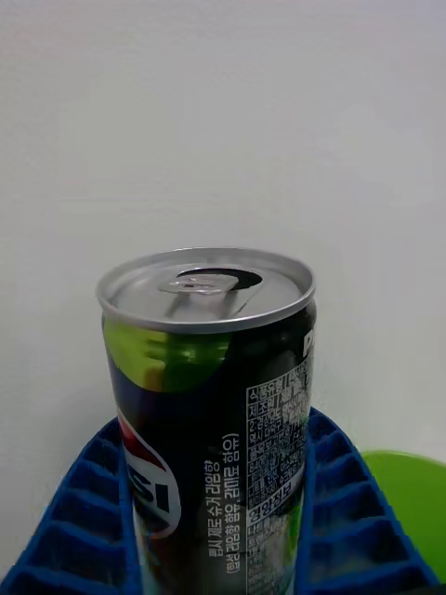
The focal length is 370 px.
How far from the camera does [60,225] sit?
0.215 m

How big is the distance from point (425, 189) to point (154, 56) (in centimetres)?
22.1

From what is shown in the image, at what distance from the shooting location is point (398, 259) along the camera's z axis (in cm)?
29.3

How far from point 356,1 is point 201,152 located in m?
0.142

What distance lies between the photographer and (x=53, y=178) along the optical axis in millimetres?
210

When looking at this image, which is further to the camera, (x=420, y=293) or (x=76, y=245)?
(x=420, y=293)

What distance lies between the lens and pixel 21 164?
0.205 m

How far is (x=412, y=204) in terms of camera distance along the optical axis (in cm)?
28.4

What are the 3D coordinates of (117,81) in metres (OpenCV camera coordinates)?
(-0.060, -0.125, 0.207)

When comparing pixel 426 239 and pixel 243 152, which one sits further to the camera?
pixel 426 239

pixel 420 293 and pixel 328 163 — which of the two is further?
pixel 420 293

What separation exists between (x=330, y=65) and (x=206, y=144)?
99 millimetres

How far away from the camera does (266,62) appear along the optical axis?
22.7 centimetres

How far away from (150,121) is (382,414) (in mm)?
320

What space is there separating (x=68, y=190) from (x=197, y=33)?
120 mm

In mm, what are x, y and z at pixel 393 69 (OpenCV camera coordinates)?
(118, -158, 248)

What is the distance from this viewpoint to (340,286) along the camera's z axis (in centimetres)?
27.7

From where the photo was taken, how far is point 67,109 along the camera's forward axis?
0.204m

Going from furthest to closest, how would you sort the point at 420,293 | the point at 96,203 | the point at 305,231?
1. the point at 420,293
2. the point at 305,231
3. the point at 96,203

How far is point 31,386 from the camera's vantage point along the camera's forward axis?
0.769ft

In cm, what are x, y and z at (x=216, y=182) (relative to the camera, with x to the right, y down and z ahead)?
(-0.3, -7.4, 23.2)

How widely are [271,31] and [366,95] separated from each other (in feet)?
0.248

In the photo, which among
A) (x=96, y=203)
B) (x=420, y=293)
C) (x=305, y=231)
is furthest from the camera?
(x=420, y=293)
